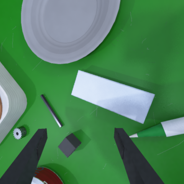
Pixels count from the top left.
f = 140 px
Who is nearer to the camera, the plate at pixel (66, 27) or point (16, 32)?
plate at pixel (66, 27)

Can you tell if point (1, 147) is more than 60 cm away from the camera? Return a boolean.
False

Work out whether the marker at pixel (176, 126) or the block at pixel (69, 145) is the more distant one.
block

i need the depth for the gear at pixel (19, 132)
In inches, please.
9.0

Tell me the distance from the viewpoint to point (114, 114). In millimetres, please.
185

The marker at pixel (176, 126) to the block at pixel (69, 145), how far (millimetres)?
131

